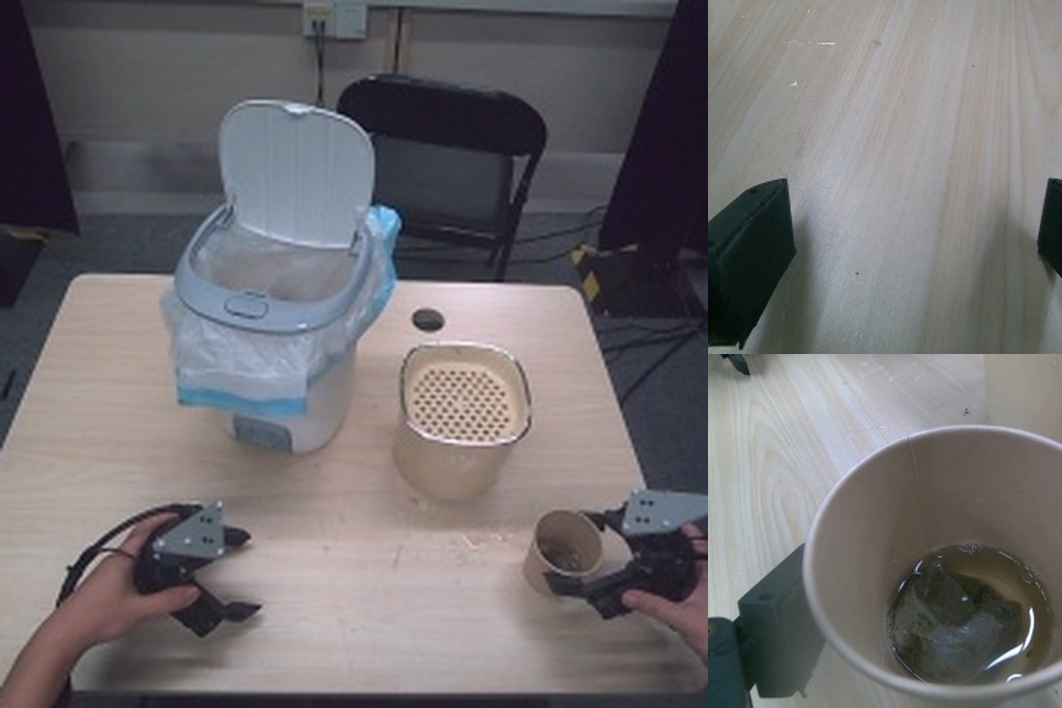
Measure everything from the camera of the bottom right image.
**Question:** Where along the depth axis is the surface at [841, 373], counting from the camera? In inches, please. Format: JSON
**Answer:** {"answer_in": 12.1}

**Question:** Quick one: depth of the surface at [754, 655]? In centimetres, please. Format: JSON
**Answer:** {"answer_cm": 6.7}

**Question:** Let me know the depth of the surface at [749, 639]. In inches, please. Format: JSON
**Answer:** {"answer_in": 2.6}

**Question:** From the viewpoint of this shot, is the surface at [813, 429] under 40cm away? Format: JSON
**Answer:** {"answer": true}

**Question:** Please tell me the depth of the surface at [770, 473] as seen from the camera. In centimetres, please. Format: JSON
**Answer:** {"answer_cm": 23.3}

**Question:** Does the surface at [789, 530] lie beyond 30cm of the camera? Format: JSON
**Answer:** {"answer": false}

